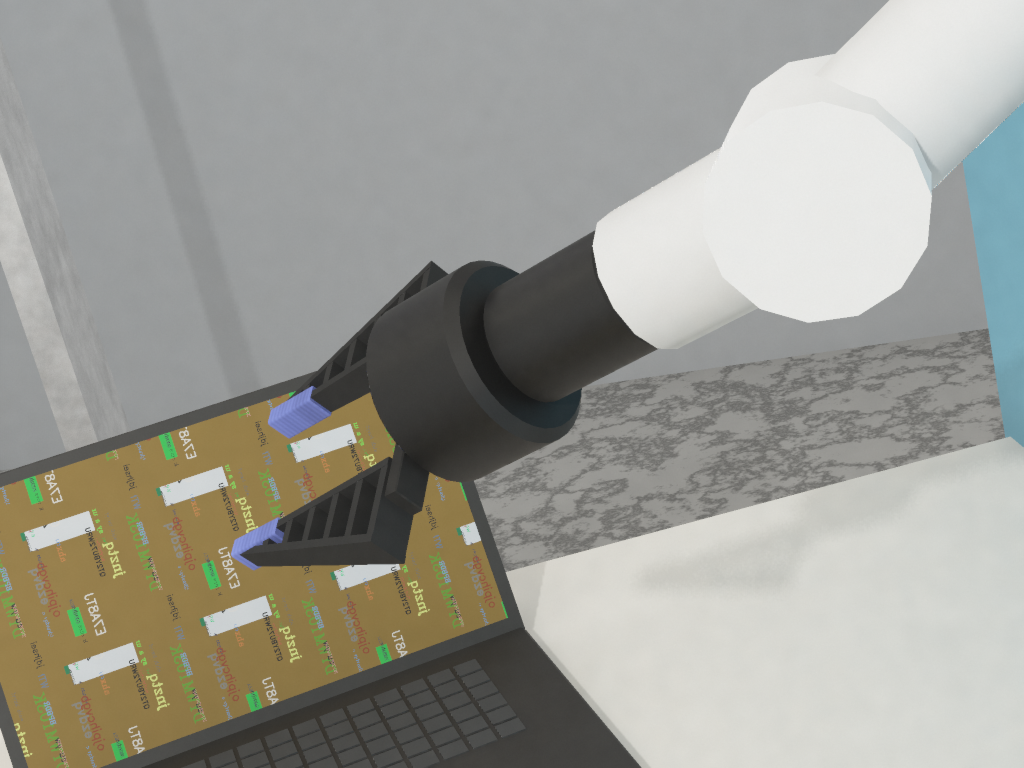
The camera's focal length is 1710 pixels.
Distance between point 370,719 and point 488,379 please
(Unit: inches) -> 23.4
I want to know how far point 370,719 is from the camera. (Unit: inches) -> 43.6
Of point 532,455 and point 228,762, which one is farther from the camera? -> point 532,455
Give me the depth of point 64,647. (Unit: inches) -> 44.2
Give me the depth of point 399,513. (Unit: inches) -> 23.0
